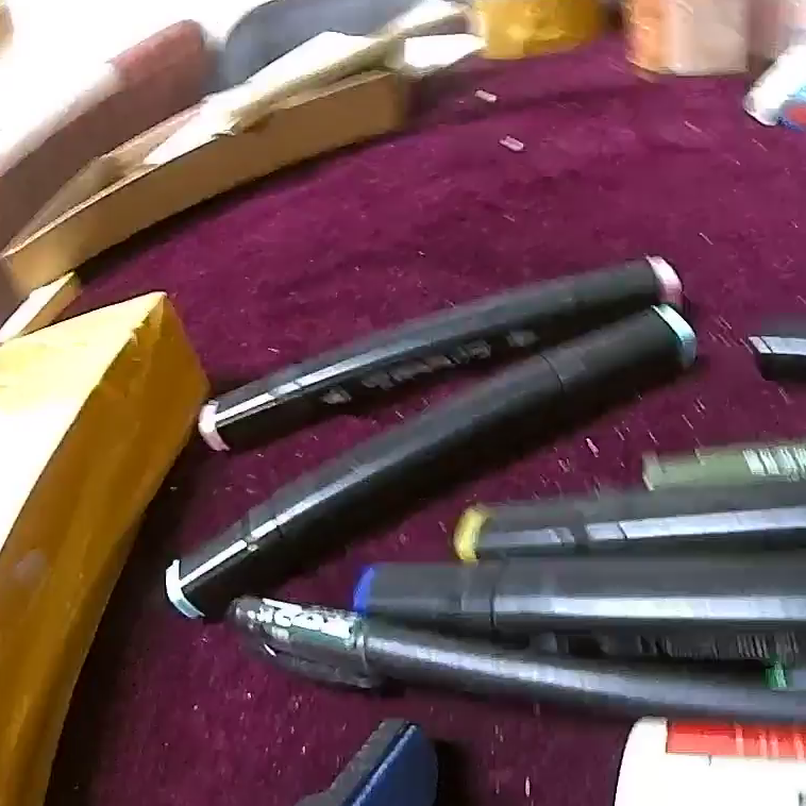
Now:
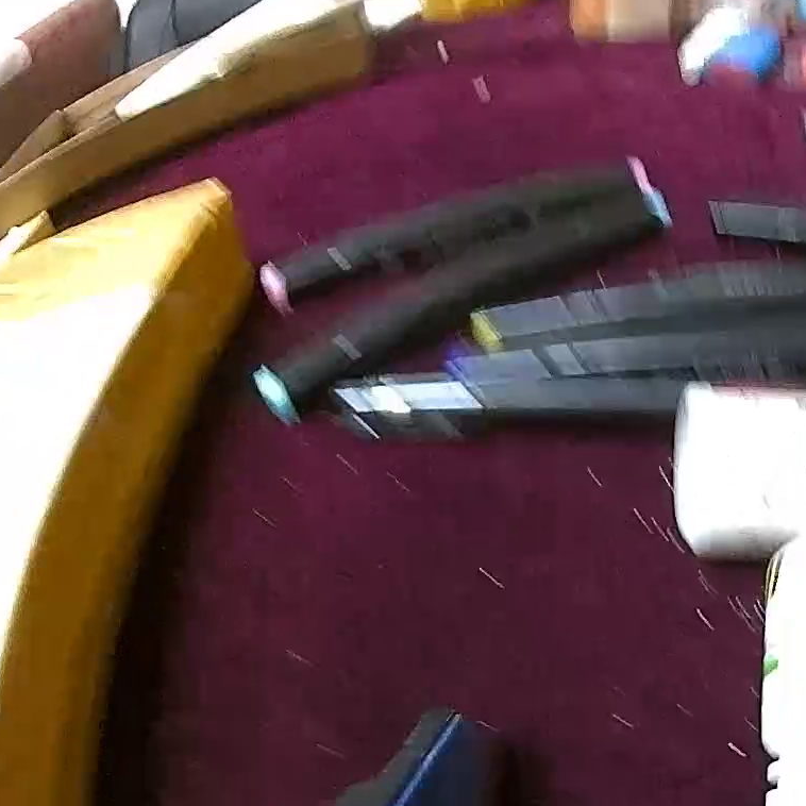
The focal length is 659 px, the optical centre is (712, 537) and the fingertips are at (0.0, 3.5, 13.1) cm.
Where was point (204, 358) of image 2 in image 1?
[139, 500]
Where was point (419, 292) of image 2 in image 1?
[356, 460]
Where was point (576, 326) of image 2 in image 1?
[523, 550]
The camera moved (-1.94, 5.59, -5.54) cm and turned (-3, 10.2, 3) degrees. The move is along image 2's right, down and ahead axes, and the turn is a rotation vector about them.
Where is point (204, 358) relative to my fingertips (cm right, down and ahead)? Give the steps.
In image 1: (139, 500)
Lens distortion: too large to triangulate
Depth ≈ 16.2 cm
Right of the camera ≈ -16.6 cm
Down from the camera ≈ -5.8 cm
From the fingertips = (right, down, depth) − fingertips = (-16.6, -5.8, 16.2) − (0.0, 3.5, 13.1) = (-16.6, -9.3, 3.1) cm
Between the fingers? no
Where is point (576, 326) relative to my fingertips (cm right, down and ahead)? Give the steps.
In image 1: (523, 550)
Lens distortion: small
Corrected for the turn = (523, 550) rotated by (3, -10.2, -3) degrees = (388, 529)
Disparity in y = 529 − 326 = 203 px
Pixels from centre = 529 − 537 = -8 px
Depth = (focal length × move down − pixels from centre × move ahead) ÷ disparity = (659 × 5.59 − (-8) × (-5.54)) ÷ 203 = (3683.81 − 44.32) ÷ 203 = 3639.49 ÷ 203 = 17.9 cm
Right of the camera ≈ -3.9 cm
Down from the camera ≈ -6.0 cm
From the fingertips = (right, down, depth) − fingertips = (-3.9, -6.0, 17.9) − (0.0, 3.5, 13.1) = (-3.9, -9.5, 4.8) cm
Between the fingers? no
